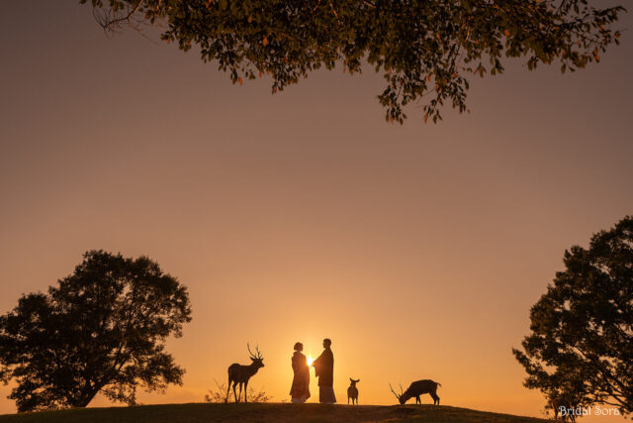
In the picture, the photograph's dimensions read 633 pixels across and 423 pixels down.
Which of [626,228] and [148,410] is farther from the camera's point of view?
[626,228]

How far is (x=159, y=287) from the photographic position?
36531 millimetres

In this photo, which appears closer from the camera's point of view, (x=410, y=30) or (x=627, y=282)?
(x=410, y=30)

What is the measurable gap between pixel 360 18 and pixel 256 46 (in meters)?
3.95

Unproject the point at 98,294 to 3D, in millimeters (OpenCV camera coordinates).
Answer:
(-16799, 6400, 34500)

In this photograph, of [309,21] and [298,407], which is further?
[298,407]

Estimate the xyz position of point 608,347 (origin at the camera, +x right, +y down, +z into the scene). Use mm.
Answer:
(17181, 7965, 26328)

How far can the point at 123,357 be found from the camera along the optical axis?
34062 millimetres

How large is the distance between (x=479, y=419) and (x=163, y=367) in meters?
24.9

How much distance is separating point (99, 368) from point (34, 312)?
21.0ft

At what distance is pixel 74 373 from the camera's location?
32.2m

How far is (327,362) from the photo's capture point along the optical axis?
76.4ft

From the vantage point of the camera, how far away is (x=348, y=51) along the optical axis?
14844mm

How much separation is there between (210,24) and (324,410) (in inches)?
691

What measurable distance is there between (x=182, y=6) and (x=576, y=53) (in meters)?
11.6

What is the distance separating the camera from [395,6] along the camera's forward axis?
12.9 metres

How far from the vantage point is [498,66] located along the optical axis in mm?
13086

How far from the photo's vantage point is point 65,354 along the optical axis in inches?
1286

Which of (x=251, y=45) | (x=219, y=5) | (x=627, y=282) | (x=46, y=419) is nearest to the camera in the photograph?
(x=219, y=5)

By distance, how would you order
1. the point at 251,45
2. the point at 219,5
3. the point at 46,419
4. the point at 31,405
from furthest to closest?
the point at 31,405
the point at 46,419
the point at 251,45
the point at 219,5

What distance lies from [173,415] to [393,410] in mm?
10682

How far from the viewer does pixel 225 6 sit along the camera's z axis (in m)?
11.1

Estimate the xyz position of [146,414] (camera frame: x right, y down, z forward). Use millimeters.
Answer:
(-8527, 10193, 22516)
